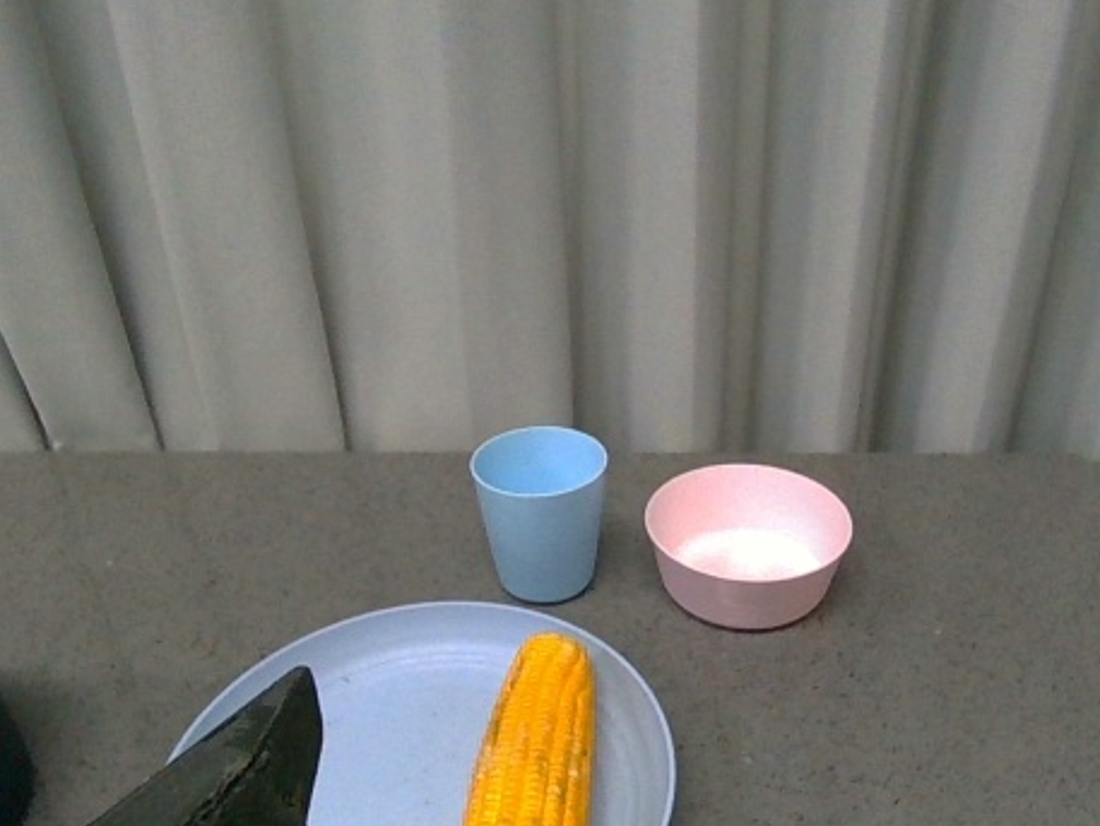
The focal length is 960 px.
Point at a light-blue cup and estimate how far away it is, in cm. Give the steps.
Location: (537, 475)
Edges: (482, 515), (600, 515)
Span in pixels = 600 - 482 = 118 px
True span ~ 6.5 cm
Distance from the camera = focal length * true span / span in pixels = 960 * 6.5 / 118 = 52.9 cm
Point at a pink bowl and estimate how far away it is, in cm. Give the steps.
Location: (752, 538)
Edges: (655, 546), (846, 546)
Span in pixels = 846 - 655 = 191 px
True span ~ 11.2 cm
Distance from the camera = focal length * true span / span in pixels = 960 * 11.2 / 191 = 56.3 cm
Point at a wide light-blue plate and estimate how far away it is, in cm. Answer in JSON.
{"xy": [410, 675], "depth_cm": 50.0}
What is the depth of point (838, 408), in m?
0.712
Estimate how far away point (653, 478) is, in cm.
69.1
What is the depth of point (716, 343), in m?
0.693
